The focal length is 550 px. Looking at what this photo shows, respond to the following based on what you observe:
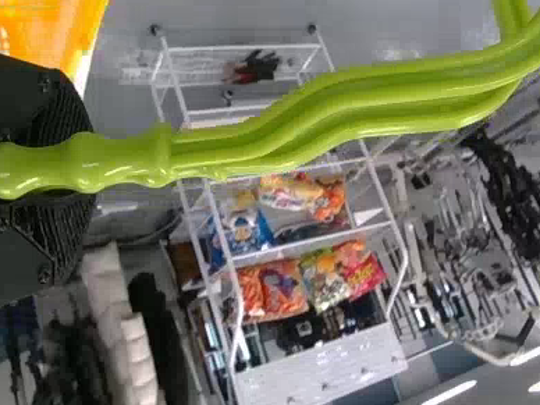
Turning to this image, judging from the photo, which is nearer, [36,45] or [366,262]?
[36,45]

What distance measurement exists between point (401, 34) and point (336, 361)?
162.0cm

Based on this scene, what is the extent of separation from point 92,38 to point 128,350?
10.133ft

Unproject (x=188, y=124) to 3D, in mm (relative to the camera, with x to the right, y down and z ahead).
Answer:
(-288, -278, 1941)

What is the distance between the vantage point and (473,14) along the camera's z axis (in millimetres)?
2725

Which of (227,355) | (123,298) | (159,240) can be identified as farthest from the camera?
(159,240)

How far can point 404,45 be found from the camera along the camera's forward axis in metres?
2.795

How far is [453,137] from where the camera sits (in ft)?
13.804

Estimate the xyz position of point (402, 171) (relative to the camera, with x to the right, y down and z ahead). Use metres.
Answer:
(1.063, -0.246, 4.349)

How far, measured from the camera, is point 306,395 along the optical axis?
1974 mm

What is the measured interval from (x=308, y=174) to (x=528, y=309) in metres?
2.343

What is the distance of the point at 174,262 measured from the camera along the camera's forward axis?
4333mm

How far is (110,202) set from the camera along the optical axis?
136.55 inches

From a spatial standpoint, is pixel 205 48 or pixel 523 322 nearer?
pixel 205 48

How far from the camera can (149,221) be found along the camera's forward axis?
406.0 centimetres

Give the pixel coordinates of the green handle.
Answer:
[324, 128]

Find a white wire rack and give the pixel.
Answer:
(319, 383)

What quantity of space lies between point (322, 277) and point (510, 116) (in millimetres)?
3166

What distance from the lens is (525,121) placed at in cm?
469.8
